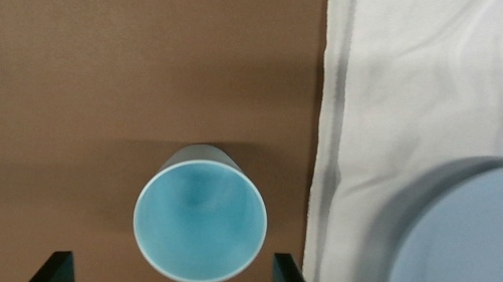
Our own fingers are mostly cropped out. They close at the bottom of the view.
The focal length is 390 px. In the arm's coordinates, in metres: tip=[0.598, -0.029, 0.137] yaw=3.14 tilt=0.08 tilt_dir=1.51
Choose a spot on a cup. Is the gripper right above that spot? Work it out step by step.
Cup: at (201, 213)
Where the gripper would land: (184, 183)
Gap right in the image ≈ 0.012 m
Gap up in the image ≈ -0.024 m
Image right, in the arm's axes = (cos(yaw), sin(yaw)) = (cos(3.14), sin(3.14)) = (-1.000, 0.002)
Image up, in the arm's axes = (-sin(yaw), cos(yaw)) = (-0.002, -1.000)
Move = gap right × image right + gap up × image up = 0.012 × (-1.000, 0.002) + (-0.024) × (-0.002, -1.000) = (-0.012, 0.024) m
Goal = tip + move = (0.598, -0.029) + (-0.012, 0.024) = (0.586, -0.005) m
Length of the move = √((-0.012)² + 0.024²) = 0.027 m
Lined up (within 0.02 m)? 0.027 ≥ 0.02, so no
